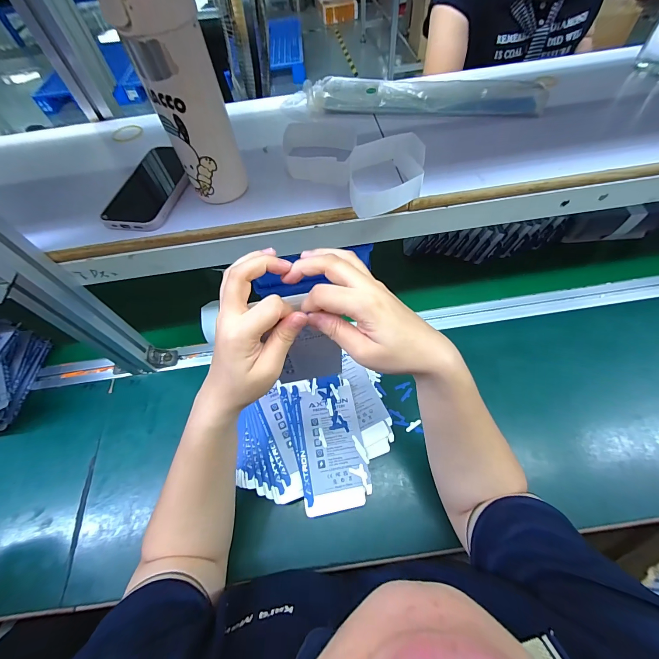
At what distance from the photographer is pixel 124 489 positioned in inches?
16.98

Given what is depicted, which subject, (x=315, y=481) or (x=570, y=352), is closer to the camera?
(x=315, y=481)

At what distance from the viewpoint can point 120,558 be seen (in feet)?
1.296

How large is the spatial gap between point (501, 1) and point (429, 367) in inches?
35.49

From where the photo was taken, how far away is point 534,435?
43.2 cm

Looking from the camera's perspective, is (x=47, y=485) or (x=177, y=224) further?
(x=47, y=485)

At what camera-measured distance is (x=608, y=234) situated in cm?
56.3

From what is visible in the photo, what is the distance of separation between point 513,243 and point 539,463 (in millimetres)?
366

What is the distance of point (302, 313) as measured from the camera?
0.258 m

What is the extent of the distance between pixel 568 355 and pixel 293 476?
0.451 meters

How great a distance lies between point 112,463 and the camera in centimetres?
44.9

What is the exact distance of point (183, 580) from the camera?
0.276 meters

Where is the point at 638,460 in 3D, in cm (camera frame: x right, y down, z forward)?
(39.7, 16.8, 40.0)

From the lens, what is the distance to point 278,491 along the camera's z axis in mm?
392

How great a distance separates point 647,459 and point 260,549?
50.6 centimetres

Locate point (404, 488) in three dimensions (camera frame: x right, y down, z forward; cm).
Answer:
(9.8, 21.0, 41.0)

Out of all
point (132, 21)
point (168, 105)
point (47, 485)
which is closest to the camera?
point (132, 21)

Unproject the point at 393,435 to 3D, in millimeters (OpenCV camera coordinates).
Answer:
(90, 148, 436)

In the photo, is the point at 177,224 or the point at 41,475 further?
the point at 41,475

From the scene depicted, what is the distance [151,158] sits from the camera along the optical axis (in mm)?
421

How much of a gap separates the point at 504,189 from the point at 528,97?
192 mm

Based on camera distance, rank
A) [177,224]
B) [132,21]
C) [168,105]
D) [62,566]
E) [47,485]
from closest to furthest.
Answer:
[132,21], [168,105], [177,224], [62,566], [47,485]

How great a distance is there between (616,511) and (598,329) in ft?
0.878
